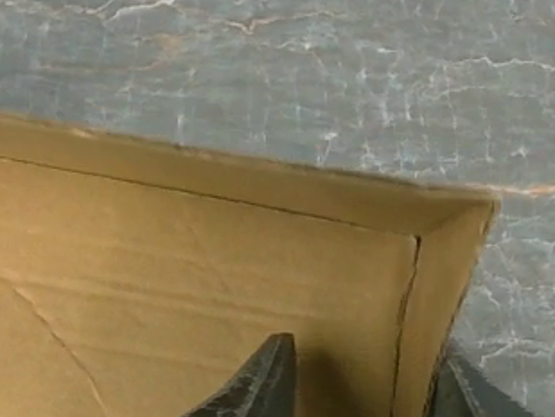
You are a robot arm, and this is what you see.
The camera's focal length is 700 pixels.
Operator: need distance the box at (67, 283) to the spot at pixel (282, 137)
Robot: 227 millimeters
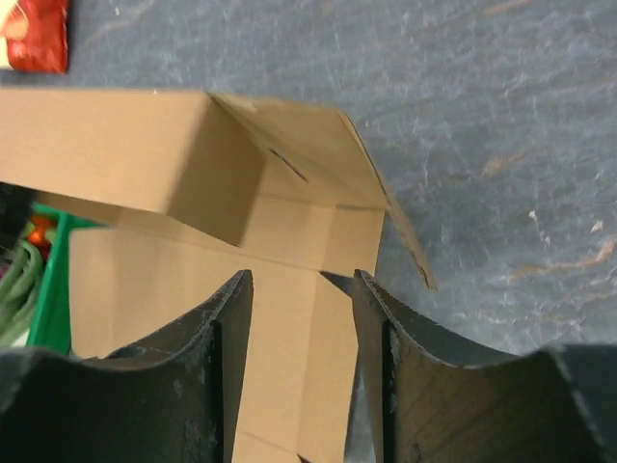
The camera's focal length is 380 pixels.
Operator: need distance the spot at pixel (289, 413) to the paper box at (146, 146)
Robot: 278 millimeters
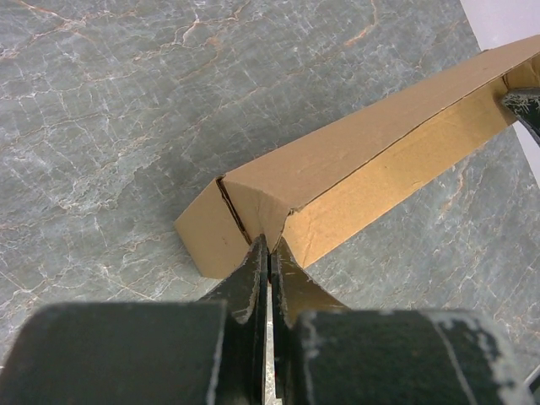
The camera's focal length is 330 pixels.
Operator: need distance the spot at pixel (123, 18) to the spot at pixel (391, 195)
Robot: 322 millimeters
